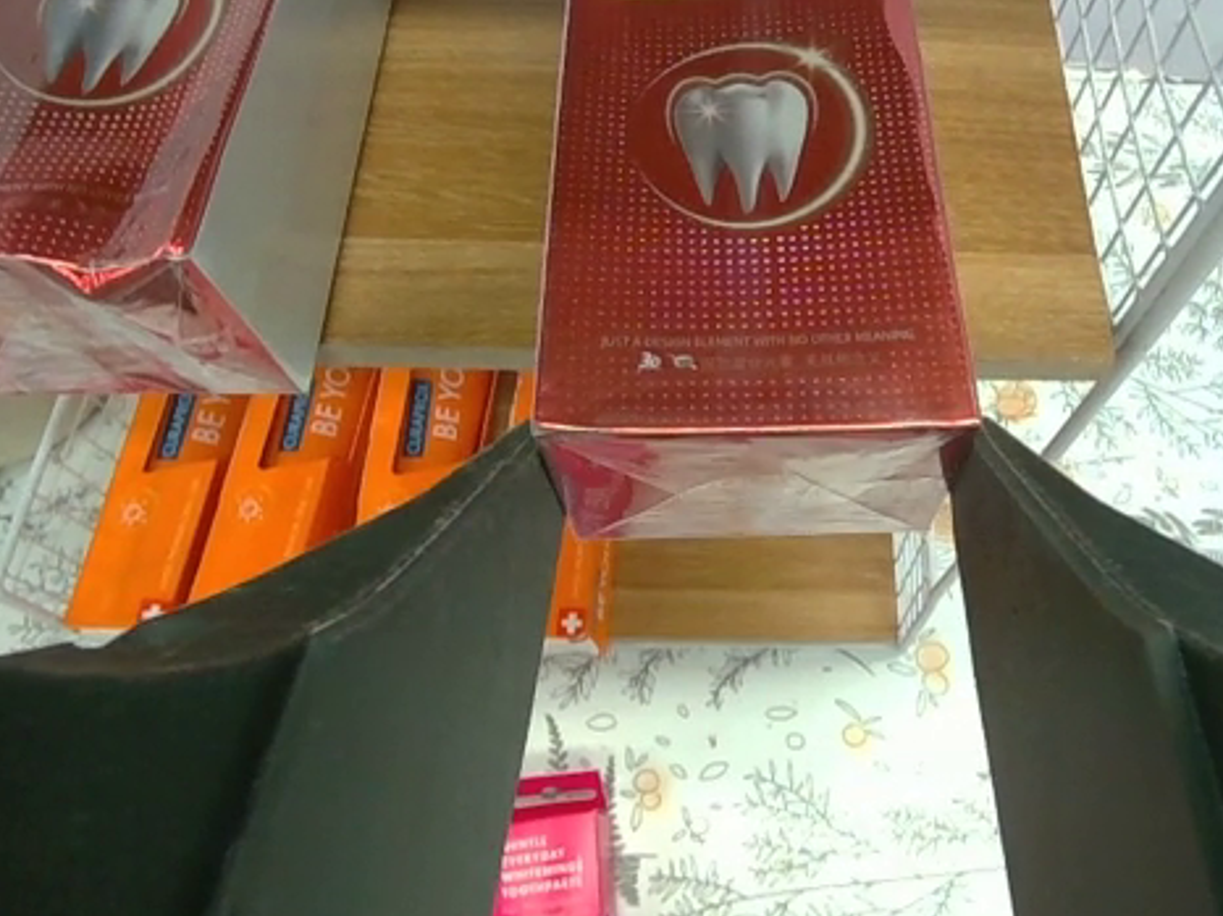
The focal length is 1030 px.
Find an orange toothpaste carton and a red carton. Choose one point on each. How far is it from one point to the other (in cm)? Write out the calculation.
Orange toothpaste carton: at (431, 418), depth ≈ 39.1 cm
Red carton: at (757, 353), depth ≈ 13.2 cm
Gap across the image ≈ 13.1 cm
Depth gap = 39.1 - 13.2 = 25.9 cm
Total distance = sqrt(gap across the image^2 + depth gap^2) = sqrt(13.1^2 + 25.9^2) = 29.0 cm
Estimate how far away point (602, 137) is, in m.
0.151
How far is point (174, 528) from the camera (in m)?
0.362
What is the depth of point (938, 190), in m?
0.145
